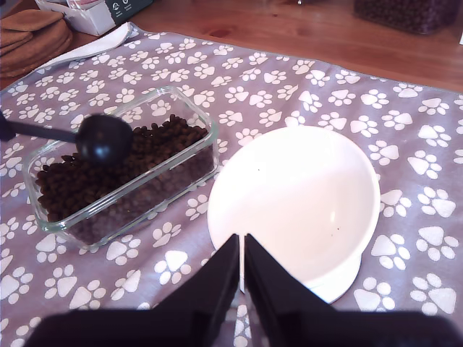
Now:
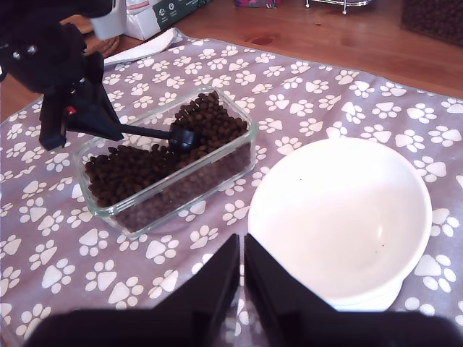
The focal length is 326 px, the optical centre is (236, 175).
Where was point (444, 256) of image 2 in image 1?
[398, 236]
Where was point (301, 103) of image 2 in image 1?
[260, 94]
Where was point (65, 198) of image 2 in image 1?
[20, 204]
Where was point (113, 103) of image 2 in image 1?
[67, 102]
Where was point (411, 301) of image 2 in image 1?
[369, 281]
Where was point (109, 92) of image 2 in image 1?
[63, 91]
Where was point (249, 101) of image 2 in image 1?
[208, 95]
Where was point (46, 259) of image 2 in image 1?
[2, 269]
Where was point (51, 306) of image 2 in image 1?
[9, 317]
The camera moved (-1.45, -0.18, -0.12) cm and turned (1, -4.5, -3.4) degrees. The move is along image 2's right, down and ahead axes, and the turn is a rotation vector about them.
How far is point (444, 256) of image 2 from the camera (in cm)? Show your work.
Same point in image 1: (398, 236)
Lens distortion: small
Corrected for the turn = (398, 236) rotated by (-1, 4.5, 3.4) degrees = (428, 255)
Parallax in x = 428 - 444 = -16 px
Pixels from centre = 428 - 236 = 192 px
Depth = (focal length * move right - pixels from centre * move ahead) / parallax = (326 * (-1.45) - 192 * (-0.12)) / (-16) = (-472.7 - (-23.04)) / (-16) = -449.66 / (-16) = 28.1 cm
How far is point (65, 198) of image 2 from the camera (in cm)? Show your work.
Same point in image 1: (20, 204)
Lens distortion: small
Corrected for the turn = (20, 204) rotated by (-1, 4.5, 3.4) degrees = (53, 197)
Parallax in x = 53 - 65 = -12 px
Pixels from centre = 53 - 236 = -183 px
Depth = (focal length * move right - pixels from centre * move ahead) / parallax = (326 * (-1.45) - (-183) * (-0.12)) / (-12) = (-472.7 - 21.96) / (-12) = -494.66 / (-12) = 41.2 cm
